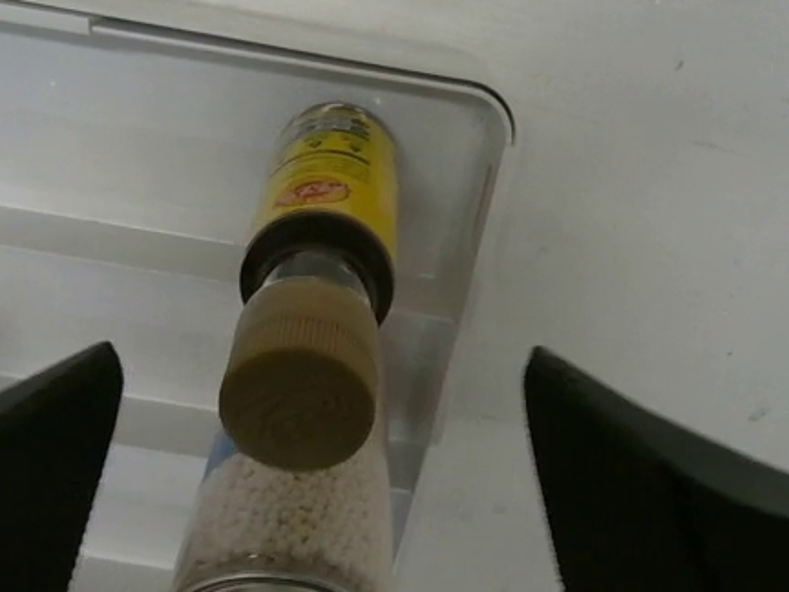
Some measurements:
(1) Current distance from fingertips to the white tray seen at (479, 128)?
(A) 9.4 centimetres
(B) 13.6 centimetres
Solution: B
